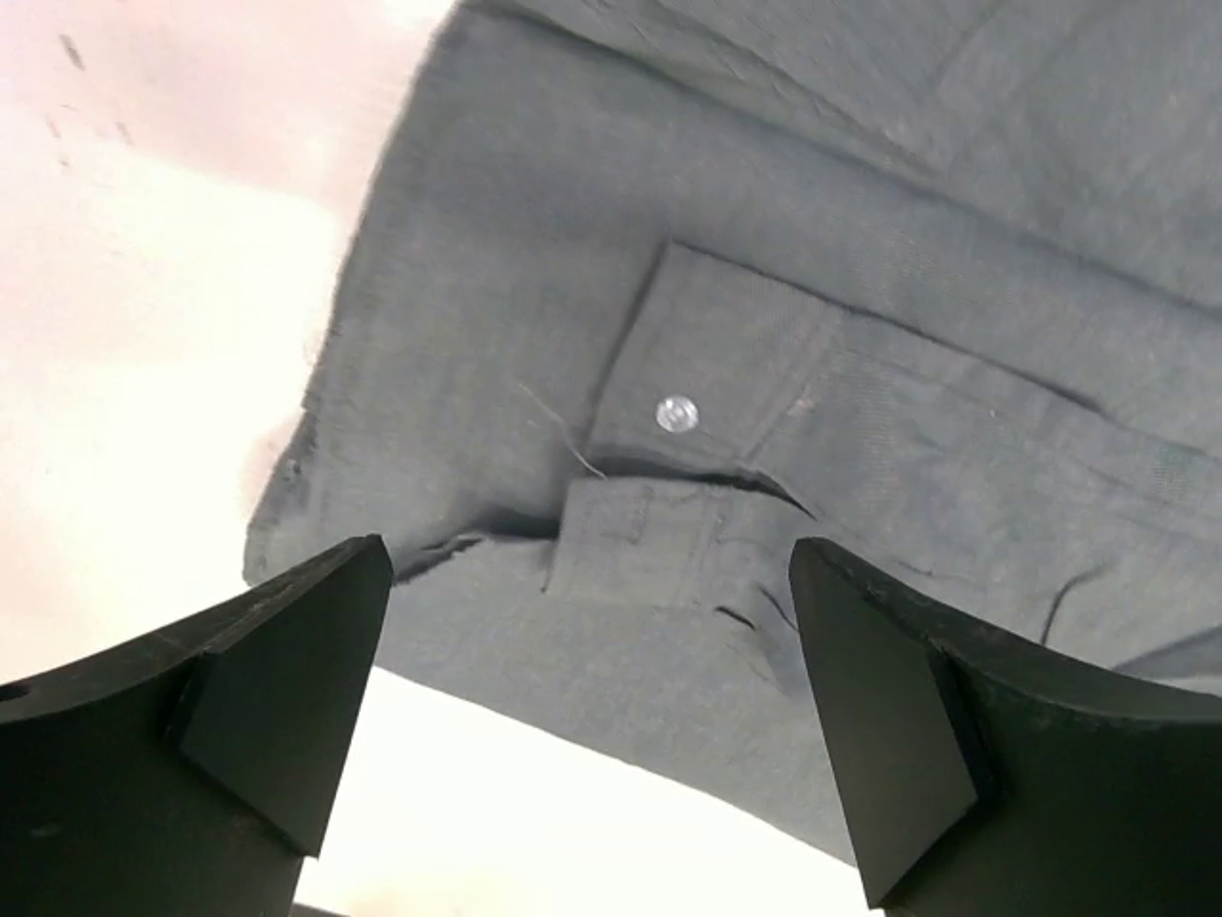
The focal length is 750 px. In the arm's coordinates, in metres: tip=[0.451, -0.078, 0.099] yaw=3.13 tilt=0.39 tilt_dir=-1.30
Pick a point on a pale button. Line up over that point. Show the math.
Pale button: at (676, 413)
Going straight down, the gripper lands at: (627, 390)
Gap right in the picture: about 0.014 m
Gap up in the picture: about -0.007 m
Picture right, in the arm's axes = (cos(yaw), sin(yaw)) = (cos(3.13), sin(3.13)) = (-1.000, 0.012)
Picture up, in the arm's axes = (-sin(yaw), cos(yaw)) = (-0.012, -1.000)
Move = gap right * picture right + gap up * picture up = 0.014 * (-1.000, 0.012) + (-0.007) * (-0.012, -1.000) = (-0.014, 0.007) m
New position = tip + move = (0.451, -0.078) + (-0.014, 0.007) = (0.437, -0.071) m
Length of the move = sqrt((-0.014)^2 + 0.007^2) = 0.016 m
Lined up already (within 0.02 m)? 0.016 < 0.02, so yes
